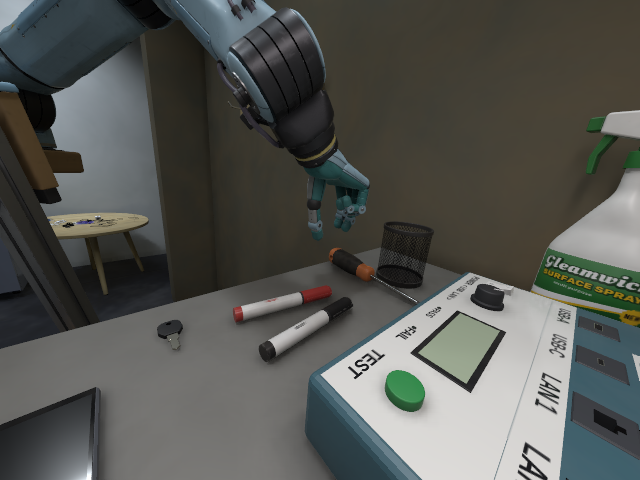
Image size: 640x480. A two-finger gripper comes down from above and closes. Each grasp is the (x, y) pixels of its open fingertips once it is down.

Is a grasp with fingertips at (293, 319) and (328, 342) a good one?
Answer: Yes

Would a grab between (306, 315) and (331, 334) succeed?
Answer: Yes

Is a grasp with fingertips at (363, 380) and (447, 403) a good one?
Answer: Yes

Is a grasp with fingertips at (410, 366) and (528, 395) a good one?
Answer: No

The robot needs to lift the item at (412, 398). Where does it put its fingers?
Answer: [[368, 374], [445, 412]]

